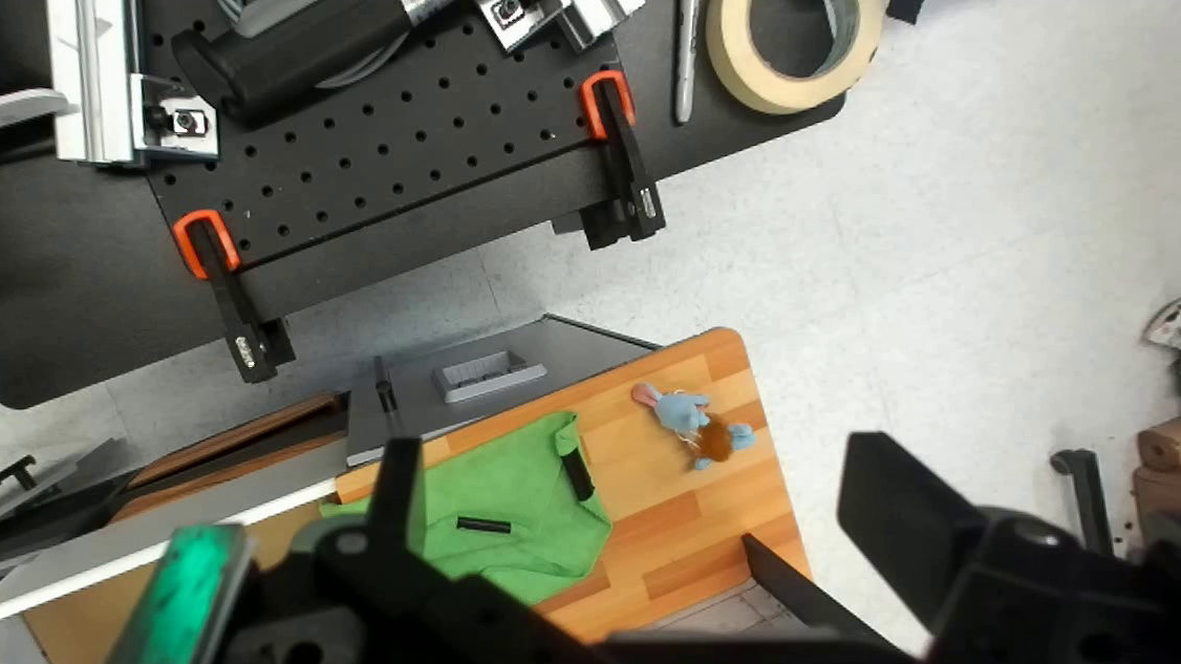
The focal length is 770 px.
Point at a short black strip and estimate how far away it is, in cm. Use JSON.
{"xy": [490, 526], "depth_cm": 68.2}
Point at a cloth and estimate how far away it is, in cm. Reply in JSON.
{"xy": [503, 484], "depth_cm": 68.6}
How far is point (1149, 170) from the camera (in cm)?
139.1
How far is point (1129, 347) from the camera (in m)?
1.445
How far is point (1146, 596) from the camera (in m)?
0.109
